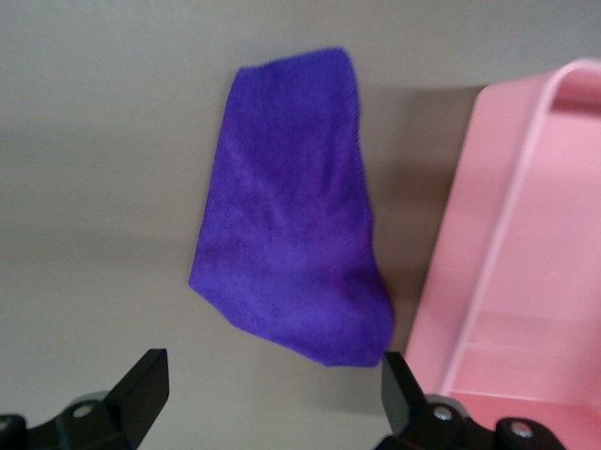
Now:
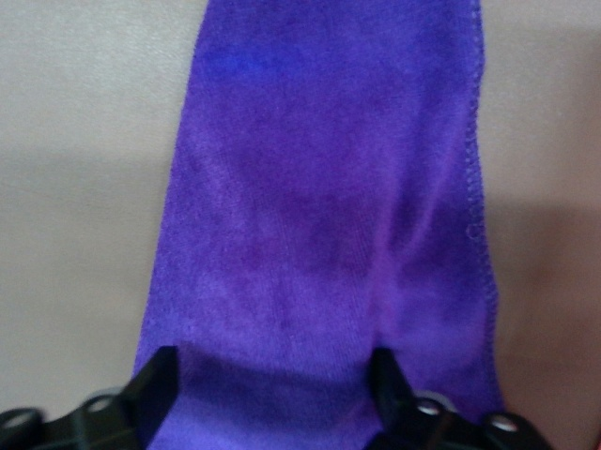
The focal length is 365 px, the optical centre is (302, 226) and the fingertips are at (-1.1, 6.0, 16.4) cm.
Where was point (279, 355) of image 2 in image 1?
[267, 243]
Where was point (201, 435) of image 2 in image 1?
[230, 285]
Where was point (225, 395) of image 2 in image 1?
[242, 263]
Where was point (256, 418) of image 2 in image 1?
[257, 274]
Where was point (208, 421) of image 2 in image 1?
[233, 277]
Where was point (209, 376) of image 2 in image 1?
[234, 254]
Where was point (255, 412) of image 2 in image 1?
[256, 271]
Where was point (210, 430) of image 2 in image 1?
[234, 283]
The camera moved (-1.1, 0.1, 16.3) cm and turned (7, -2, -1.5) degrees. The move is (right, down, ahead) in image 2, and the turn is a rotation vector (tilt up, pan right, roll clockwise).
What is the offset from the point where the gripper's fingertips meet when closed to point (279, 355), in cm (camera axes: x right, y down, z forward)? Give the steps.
Match in image 1: (267, 243)
Lens distortion: small
Corrected for the turn = (267, 243) rotated by (-7, 2, 1.5) degrees = (278, 287)
Parallax in y = 287 - 355 = -68 px
Pixels from centre = 287 - 226 = 61 px
Depth = (focal length · move down - pixels from centre · move ahead) / parallax = (365 · 0.1 - 61 · 16.3) / (-68) = (36.5 - 994.3) / (-68) = -957.8 / (-68) = 14.1 cm
Right of the camera = (x - centre x) · depth / focal length = (279 - 302) · 14.1 / 365 = -0.9 cm
Down from the camera = (y - centre y) · depth / focal length = (355 - 226) · 14.1 / 365 = 5.0 cm
Offset = (right, down, depth) - fingertips = (-0.9, 5.0, 14.1) - (-1.1, 6.0, 16.4) = (0.2, -1.0, -2.3) cm
Between the fingers? maybe
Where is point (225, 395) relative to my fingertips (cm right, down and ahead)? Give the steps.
Match in image 1: (242, 263)
Lens distortion: small
Corrected for the turn = (242, 263) rotated by (-7, 2, 1.5) degrees = (252, 307)
Parallax in y = 307 - 395 = -88 px
Pixels from centre = 307 - 226 = 81 px
Depth = (focal length · move down - pixels from centre · move ahead) / parallax = (365 · 0.1 - 81 · 16.3) / (-88) = (36.5 - 1320.3) / (-88) = -1283.8 / (-88) = 14.6 cm
Right of the camera = (x - centre x) · depth / focal length = (225 - 302) · 14.6 / 365 = -3.1 cm
Down from the camera = (y - centre y) · depth / focal length = (395 - 226) · 14.6 / 365 = 6.8 cm
Offset = (right, down, depth) - fingertips = (-3.1, 6.8, 14.6) - (-1.1, 6.0, 16.4) = (-2.0, 0.8, -1.8) cm
Between the fingers? maybe
